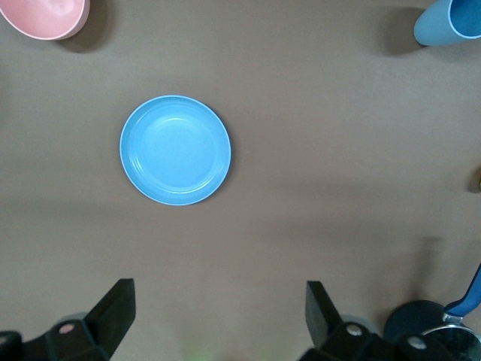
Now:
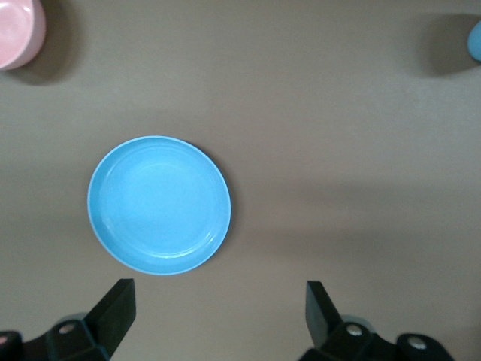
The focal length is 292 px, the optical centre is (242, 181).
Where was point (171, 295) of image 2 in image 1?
[182, 224]
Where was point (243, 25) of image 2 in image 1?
[243, 10]
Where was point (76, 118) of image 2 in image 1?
[110, 80]
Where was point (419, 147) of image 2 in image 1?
[376, 110]
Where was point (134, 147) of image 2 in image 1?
[156, 104]
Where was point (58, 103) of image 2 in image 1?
[95, 68]
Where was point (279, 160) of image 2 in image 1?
[269, 118]
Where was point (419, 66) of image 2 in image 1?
[377, 47]
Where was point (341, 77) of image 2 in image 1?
[318, 53]
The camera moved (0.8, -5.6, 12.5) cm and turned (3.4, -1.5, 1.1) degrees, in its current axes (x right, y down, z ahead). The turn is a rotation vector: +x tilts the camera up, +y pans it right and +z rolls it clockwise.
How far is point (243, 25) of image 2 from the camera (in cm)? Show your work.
Match in image 1: (243, 10)
Lens distortion: small
With the camera's turn undone = (243, 10) rotated by (-3.4, 1.5, -1.1) degrees = (247, 32)
Parallax in y = 32 - 25 = 7 px, too small to triangulate
Depth by eye ~ 37.9 cm
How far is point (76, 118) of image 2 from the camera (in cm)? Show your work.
Match in image 1: (110, 80)
Lens distortion: small
With the camera's turn undone = (110, 80) rotated by (-3.4, 1.5, -1.1) degrees = (120, 102)
Parallax in x = 120 - 76 = 44 px
Pixels from centre = 120 - 242 = -122 px
Depth = (focal length * move right - pixels from centre * move ahead) / parallax = (292 * 0.8 - (-122) * 12.5) / 44 = (233.6 - (-1525)) / 44 = 1758.6 / 44 = 40.0 cm
